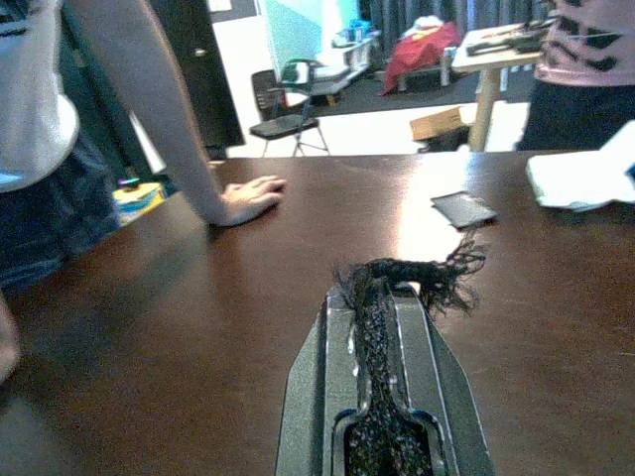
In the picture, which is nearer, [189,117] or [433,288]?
[433,288]

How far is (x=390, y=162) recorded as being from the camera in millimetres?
709

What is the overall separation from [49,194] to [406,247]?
1.925 feet

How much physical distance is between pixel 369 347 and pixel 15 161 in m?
0.70

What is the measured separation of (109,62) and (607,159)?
618 millimetres

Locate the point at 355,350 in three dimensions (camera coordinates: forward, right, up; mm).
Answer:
(77, 7, -22)

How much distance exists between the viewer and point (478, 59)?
1.40 metres

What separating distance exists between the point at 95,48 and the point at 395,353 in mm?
534

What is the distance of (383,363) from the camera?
74mm

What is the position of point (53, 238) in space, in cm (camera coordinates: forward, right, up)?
(66.8, -45.2, -0.3)

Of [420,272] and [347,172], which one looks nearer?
[420,272]

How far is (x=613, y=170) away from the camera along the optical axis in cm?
47.2

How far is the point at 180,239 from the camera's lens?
23.69 inches

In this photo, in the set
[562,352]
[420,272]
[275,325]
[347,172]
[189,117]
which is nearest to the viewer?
[420,272]

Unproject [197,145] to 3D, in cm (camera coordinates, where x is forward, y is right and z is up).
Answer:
(55.2, -17.1, 12.6)

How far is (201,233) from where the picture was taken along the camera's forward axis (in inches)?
23.72

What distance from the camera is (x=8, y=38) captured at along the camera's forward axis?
493mm

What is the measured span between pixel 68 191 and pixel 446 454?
0.79 m

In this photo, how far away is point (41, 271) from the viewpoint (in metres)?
0.65

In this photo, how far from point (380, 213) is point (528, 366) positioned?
296 mm

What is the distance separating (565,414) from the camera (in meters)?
0.26

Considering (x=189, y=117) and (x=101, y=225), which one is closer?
(x=189, y=117)

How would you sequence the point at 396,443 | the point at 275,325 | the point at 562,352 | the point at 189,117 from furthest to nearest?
the point at 189,117 → the point at 275,325 → the point at 562,352 → the point at 396,443
